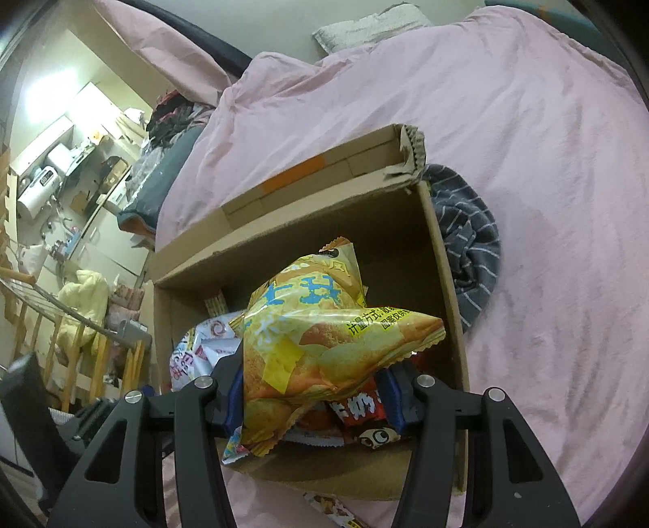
How far are the yellow chip bag located at (321, 341) and pixel (337, 378) from each other?
0.014m.
From the camera, how far is the yellow chip bag located at (321, 341)?
0.078m.
Next: pixel (509, 183) or the spot located at (364, 410), which is closer to the camera?
The spot located at (364, 410).
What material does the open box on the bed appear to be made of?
The open box appears to be made of cardboard.
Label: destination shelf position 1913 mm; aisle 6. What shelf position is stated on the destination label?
The stated shelf position is 1913 mm.
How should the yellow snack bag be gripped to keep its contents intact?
Gently, without crushing it.
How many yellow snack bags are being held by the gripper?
The gripper is holding one yellow snack bag.
